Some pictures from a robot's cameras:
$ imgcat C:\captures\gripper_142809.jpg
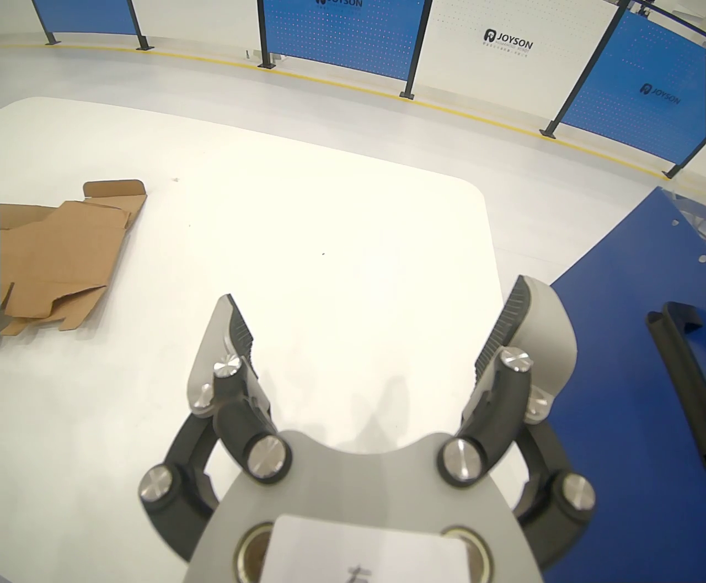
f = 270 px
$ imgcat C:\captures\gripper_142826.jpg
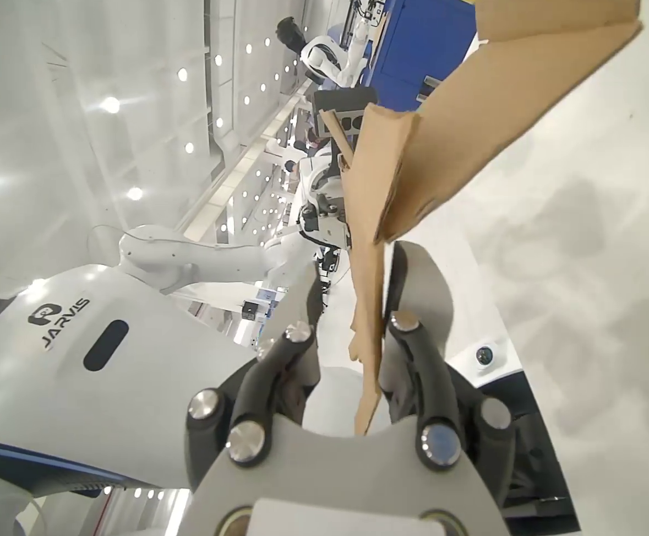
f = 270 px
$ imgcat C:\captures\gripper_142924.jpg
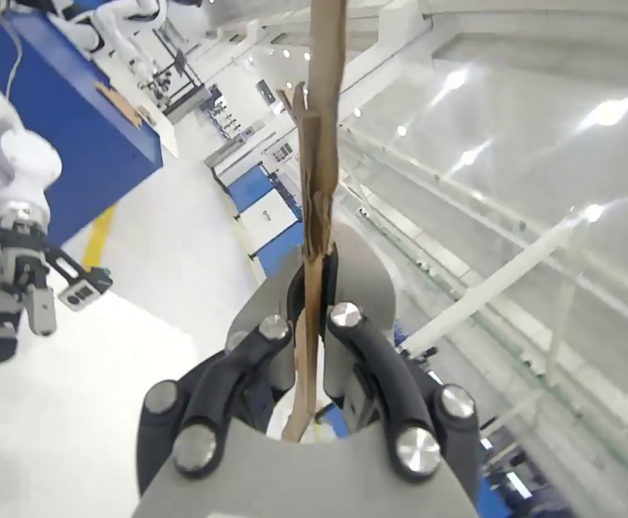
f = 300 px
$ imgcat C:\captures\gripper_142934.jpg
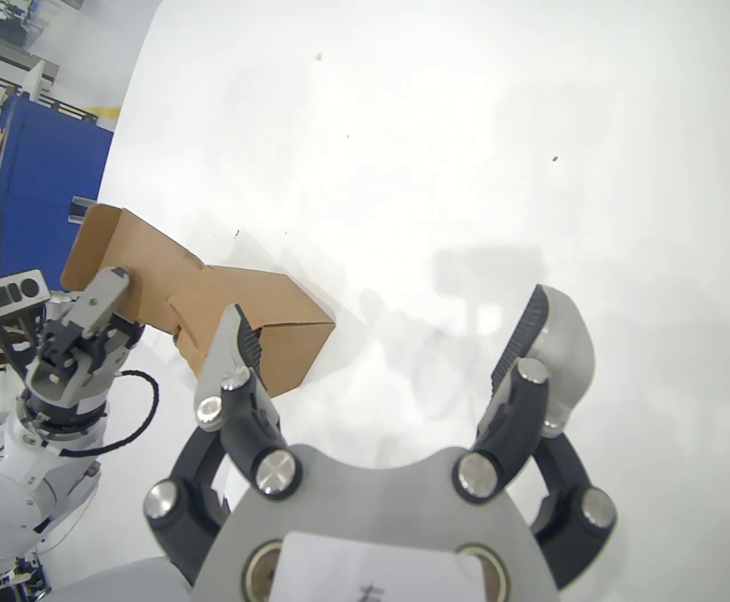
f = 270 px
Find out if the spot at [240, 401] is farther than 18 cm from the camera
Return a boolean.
False

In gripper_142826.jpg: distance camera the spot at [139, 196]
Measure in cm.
441.9 cm

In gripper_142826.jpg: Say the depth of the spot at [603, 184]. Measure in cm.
18.6 cm

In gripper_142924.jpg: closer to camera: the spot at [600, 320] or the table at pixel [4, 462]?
The table at pixel [4, 462]

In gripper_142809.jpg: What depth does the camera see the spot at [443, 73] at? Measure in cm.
249.6 cm

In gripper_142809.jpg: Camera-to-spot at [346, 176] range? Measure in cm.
44.0 cm

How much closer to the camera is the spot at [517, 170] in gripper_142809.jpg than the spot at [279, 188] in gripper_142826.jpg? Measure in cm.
434.7 cm

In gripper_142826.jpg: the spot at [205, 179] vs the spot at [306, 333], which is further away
The spot at [205, 179]

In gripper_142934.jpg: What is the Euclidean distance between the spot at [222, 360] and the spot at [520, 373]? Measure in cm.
9.1 cm

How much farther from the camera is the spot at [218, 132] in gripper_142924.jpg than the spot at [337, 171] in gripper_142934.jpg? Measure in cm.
548.1 cm

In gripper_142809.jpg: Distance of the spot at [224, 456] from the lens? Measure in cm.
18.8 cm

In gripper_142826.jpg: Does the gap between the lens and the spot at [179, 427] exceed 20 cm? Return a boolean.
True

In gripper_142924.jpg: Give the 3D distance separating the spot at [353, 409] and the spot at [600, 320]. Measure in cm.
527.4 cm

